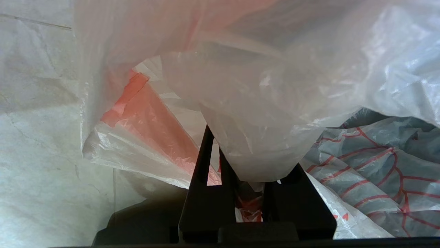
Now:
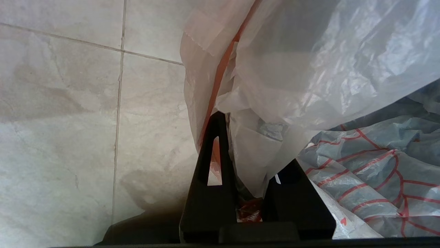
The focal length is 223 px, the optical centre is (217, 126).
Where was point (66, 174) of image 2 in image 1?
[66, 164]
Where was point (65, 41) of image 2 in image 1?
[54, 28]
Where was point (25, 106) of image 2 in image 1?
[19, 97]
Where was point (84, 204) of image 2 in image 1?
[85, 193]
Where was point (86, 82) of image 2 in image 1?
[78, 71]
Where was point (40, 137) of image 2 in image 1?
[37, 128]
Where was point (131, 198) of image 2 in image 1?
[132, 186]
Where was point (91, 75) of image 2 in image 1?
[83, 63]
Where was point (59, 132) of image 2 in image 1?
[56, 122]
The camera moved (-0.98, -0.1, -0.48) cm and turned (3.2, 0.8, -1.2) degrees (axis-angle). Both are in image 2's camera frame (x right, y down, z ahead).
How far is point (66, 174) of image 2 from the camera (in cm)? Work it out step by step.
Match in image 1: (66, 164)
Lens distortion: small
Without the rotation = (66, 164) rotated by (-3.2, -0.8, 1.2) degrees = (59, 174)
Shift in x = 59 − 66 = -7 px, too small to triangulate
Depth ≈ 42.1 cm
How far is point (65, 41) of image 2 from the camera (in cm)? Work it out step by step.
Match in image 1: (54, 28)
Lens distortion: small
Without the rotation = (54, 28) rotated by (-3.2, -0.8, 1.2) degrees = (55, 38)
Shift in x = 55 − 65 = -10 px
Pixels from centre = 55 − 217 = -162 px
Depth = (focal length × move right − pixels from centre × move ahead) / shift = (223 × (-0.98) − (-162) × (-0.48)) / (-10) = (-218.54 − 77.76) / (-10) = -296.3 / (-10) = 29.6 cm
